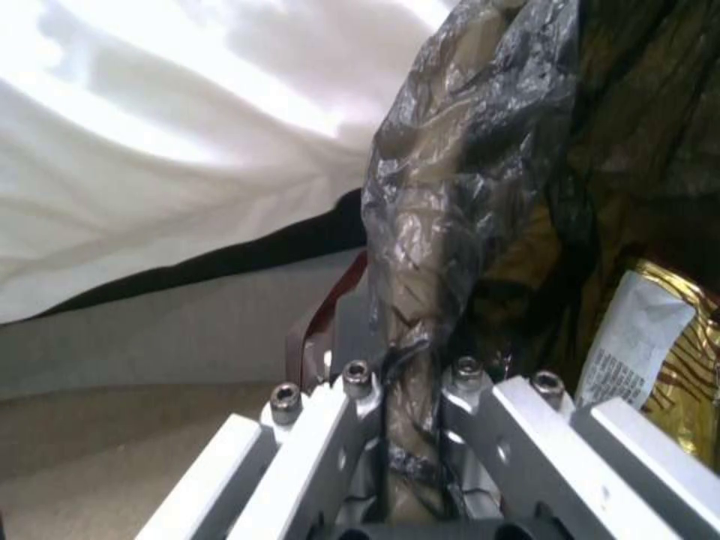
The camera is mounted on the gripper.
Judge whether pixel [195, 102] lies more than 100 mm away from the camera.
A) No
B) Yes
B
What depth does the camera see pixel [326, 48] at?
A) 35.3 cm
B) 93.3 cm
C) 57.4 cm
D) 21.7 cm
A
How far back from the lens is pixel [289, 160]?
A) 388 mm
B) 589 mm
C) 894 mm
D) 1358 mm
A
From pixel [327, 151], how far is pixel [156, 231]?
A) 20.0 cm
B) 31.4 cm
A
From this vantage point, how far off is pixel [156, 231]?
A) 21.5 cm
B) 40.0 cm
B
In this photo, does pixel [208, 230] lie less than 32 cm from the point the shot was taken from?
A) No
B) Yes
A
